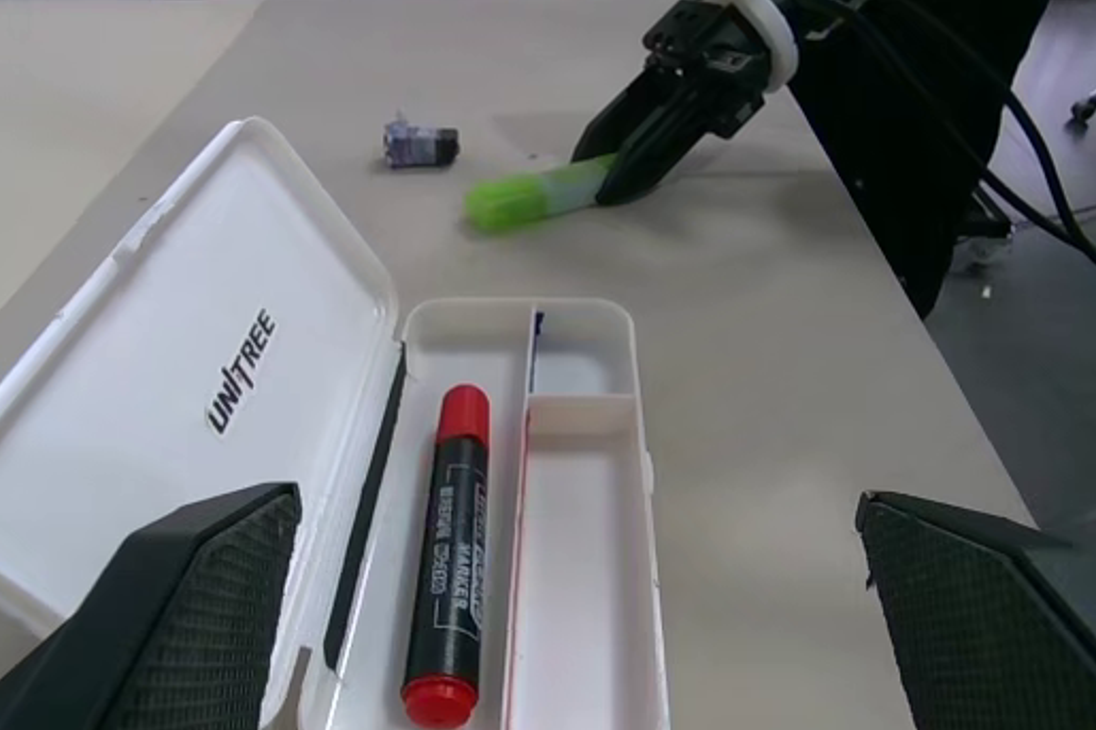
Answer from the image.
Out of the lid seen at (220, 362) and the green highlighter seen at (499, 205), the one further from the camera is the green highlighter.
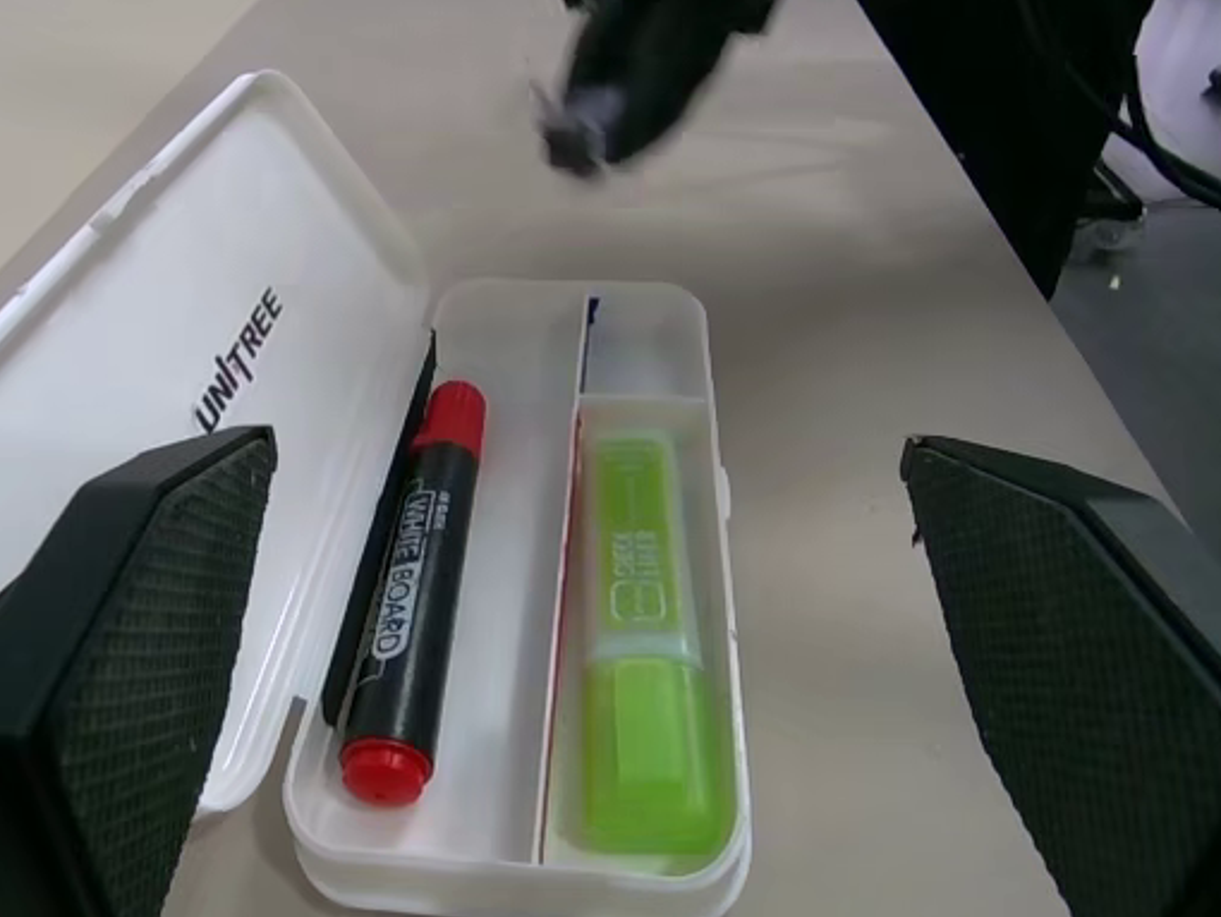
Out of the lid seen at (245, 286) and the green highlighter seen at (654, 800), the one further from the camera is the lid.
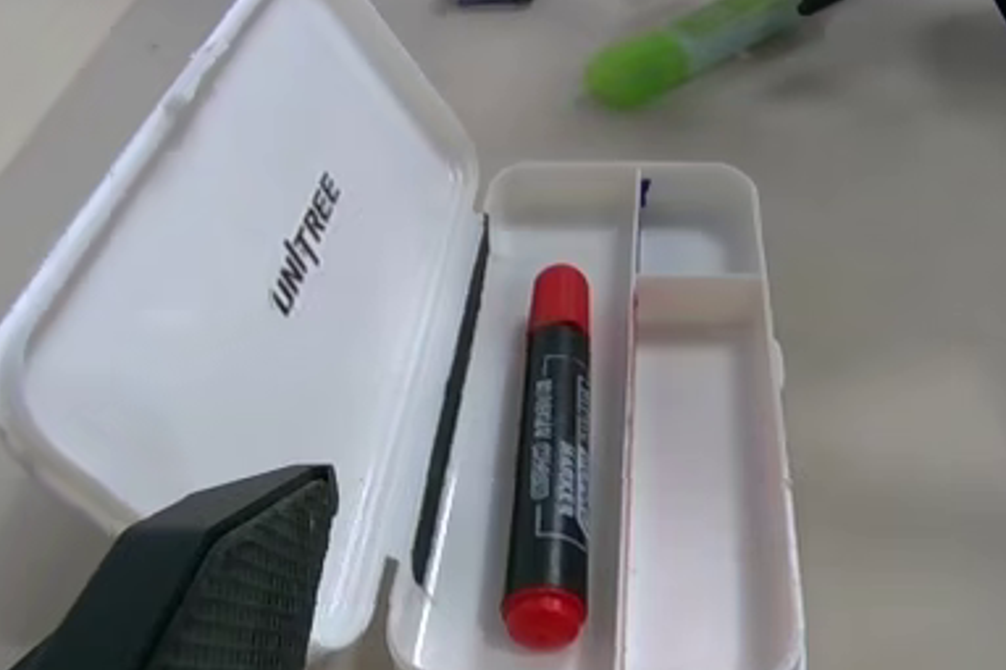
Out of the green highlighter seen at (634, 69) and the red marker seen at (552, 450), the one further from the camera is the green highlighter.
